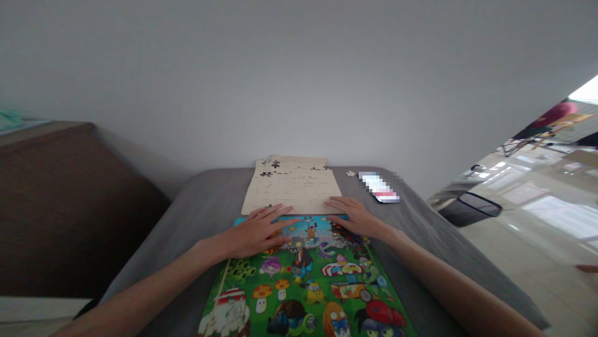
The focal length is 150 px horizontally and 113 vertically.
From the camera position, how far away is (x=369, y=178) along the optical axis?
0.513 meters

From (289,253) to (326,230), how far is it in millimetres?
101

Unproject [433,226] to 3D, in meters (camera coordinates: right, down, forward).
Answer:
(0.325, 0.192, 0.374)

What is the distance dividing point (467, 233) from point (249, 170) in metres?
1.475

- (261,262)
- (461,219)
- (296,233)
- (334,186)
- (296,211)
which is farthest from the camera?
(461,219)

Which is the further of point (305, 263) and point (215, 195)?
point (215, 195)

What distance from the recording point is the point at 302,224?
0.351 m

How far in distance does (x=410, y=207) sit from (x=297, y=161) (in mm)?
384

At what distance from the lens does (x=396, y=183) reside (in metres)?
0.506

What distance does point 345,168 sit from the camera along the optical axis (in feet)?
1.870

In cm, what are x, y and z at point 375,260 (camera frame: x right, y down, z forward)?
(14.1, 23.8, 29.3)

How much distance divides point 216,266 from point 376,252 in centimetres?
30.7

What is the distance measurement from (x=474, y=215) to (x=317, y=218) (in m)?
1.246

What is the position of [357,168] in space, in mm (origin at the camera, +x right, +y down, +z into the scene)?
(207, -4, 574)

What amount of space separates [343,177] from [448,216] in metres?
1.156

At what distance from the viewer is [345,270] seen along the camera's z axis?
0.901 feet

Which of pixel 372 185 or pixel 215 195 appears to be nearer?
pixel 215 195

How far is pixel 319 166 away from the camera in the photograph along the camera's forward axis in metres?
0.538

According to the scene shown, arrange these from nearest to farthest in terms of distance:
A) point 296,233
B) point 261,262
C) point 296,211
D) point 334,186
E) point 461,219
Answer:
point 261,262 < point 296,233 < point 296,211 < point 334,186 < point 461,219

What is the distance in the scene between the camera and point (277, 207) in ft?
1.131

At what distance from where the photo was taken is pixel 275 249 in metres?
0.295

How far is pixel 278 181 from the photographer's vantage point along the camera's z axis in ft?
1.541
